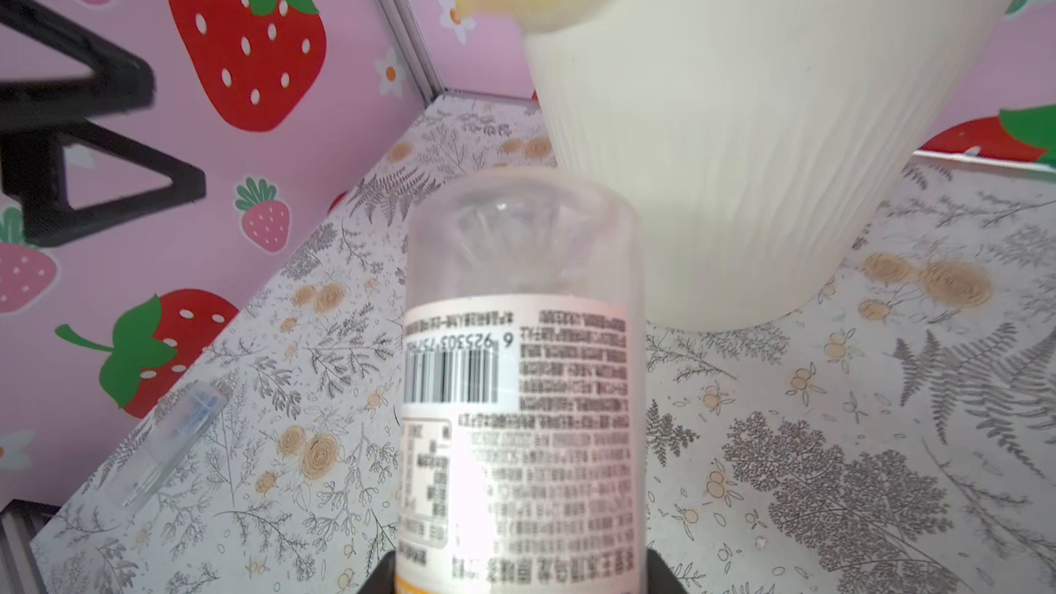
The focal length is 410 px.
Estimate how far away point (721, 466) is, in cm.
28.3
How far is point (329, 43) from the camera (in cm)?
55.0
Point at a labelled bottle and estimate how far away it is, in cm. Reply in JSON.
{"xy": [520, 551], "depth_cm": 6.7}
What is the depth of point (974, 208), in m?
0.32
